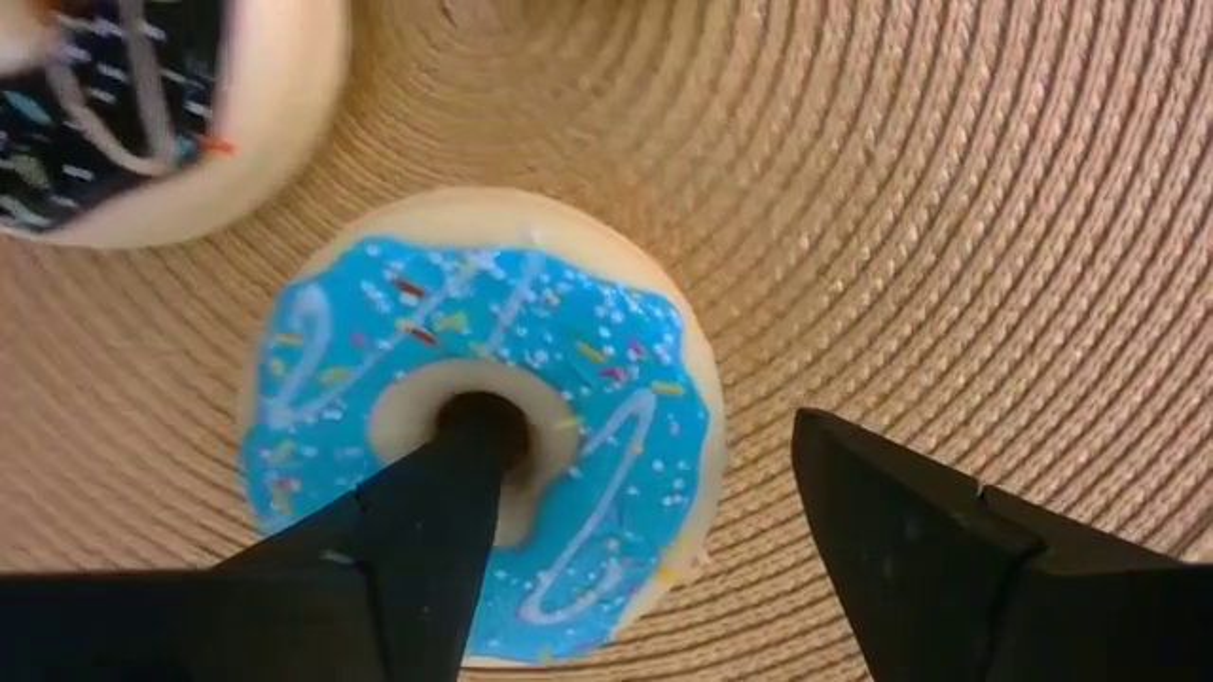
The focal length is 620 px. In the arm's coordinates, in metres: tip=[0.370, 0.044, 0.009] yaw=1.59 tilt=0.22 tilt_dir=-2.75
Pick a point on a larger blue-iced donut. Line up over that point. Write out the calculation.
Larger blue-iced donut: pixel (567, 341)
Spot straight below the gripper: (664, 442)
Offset right in the picture ≈ -0.015 m
Offset up in the picture ≈ 0.021 m
Picture right, in the arm's axes = (cos(yaw), sin(yaw)) = (cos(1.59), sin(1.59)) = (-0.019, 1.000)
Picture up, in the arm's axes = (-sin(yaw), cos(yaw)) = (-1.000, -0.019)
Move = offset right × picture right + offset up × picture up = -0.015 × (-0.019, 1.000) + 0.021 × (-1.000, -0.019) = (-0.021, -0.015) m
Goal = tip + move = (0.370, 0.044) + (-0.021, -0.015) = (0.349, 0.029) m
Distance to move = √((-0.021)² + (-0.015)²) = 0.026 m
Lined up already (within 0.02 m)? 0.026 ≥ 0.02, so no
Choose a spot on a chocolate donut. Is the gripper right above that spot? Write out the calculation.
Chocolate donut: pixel (114, 114)
Spot straight below the gripper: (664, 442)
Offset right in the picture ≈ -0.077 m
Offset up in the picture ≈ 0.052 m
Picture right, in the arm's axes = (cos(yaw), sin(yaw)) = (cos(1.59), sin(1.59)) = (-0.019, 1.000)
Picture up, in the arm's axes = (-sin(yaw), cos(yaw)) = (-1.000, -0.019)
Move = offset right × picture right + offset up × picture up = -0.077 × (-0.019, 1.000) + 0.052 × (-1.000, -0.019) = (-0.051, -0.078) m
Goal = tip + move = (0.370, 0.044) + (-0.051, -0.078) = (0.319, -0.034) m
Distance to move = √((-0.051)² + (-0.078)²) = 0.093 m
Lined up (within 0.02 m)? 0.093 ≥ 0.02, so no
